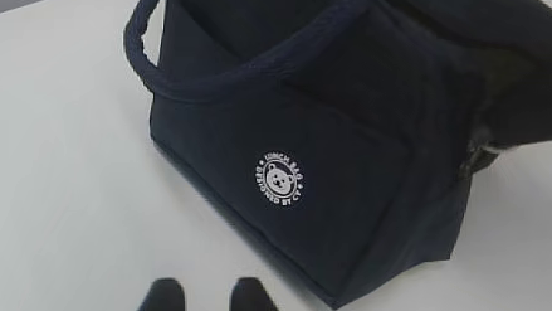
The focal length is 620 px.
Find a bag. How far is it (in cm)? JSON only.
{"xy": [338, 59], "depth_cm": 30.0}
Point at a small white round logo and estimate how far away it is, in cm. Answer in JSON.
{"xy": [279, 176], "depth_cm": 37.4}
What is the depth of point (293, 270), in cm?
41.9
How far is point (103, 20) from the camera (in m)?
0.60
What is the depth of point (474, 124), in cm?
28.9
